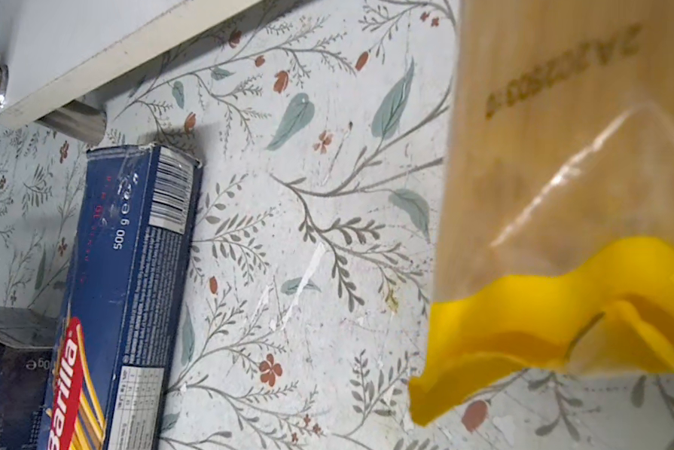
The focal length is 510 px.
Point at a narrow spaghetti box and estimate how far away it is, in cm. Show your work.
Pixel: (130, 253)
Edge pixels: (50, 384), (162, 403)
Span in the image = √((162 - 50)² + (403 - 384)²) = 114 px
Physical span ≈ 5.9 cm
Distance = focal length × physical span / span in the image = 510 × 5.9 / 114 = 26.4 cm
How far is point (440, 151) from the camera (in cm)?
19.7
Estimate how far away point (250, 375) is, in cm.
24.3
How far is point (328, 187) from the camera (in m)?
0.230
